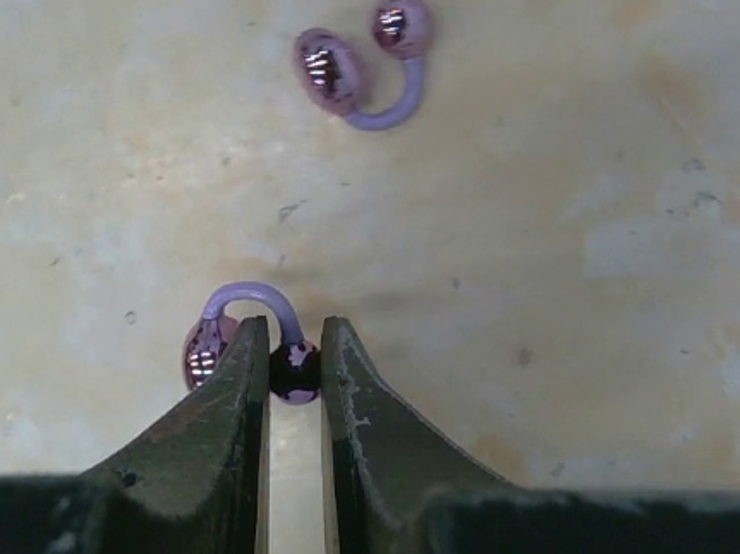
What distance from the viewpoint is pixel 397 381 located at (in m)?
0.172

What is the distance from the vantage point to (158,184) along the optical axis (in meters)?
0.168

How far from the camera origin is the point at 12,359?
0.587 ft

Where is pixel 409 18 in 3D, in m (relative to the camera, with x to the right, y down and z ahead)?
(0.008, -0.053, 0.150)

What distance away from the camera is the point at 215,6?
6.32 inches

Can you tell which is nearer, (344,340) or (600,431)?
(344,340)

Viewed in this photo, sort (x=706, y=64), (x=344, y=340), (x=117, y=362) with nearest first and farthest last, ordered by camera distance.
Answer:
1. (x=344, y=340)
2. (x=706, y=64)
3. (x=117, y=362)

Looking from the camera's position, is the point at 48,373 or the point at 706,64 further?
the point at 48,373

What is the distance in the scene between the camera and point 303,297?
17.0 cm

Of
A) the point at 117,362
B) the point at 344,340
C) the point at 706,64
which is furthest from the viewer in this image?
the point at 117,362

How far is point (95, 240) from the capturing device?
172mm

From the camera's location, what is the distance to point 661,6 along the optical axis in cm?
15.3

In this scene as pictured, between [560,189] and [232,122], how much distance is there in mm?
74

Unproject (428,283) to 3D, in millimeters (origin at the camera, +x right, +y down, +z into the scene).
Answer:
(13, 1, 167)

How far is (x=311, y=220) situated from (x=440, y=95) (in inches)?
1.55

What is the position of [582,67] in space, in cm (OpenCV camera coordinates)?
(4.5, -4.4, 15.7)

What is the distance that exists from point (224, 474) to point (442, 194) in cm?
10.1

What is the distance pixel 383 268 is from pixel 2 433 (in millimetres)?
105

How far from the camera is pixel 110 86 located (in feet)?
0.543

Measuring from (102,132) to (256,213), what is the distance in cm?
4.1

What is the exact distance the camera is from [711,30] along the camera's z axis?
0.153 metres

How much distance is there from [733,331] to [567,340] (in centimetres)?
3.4
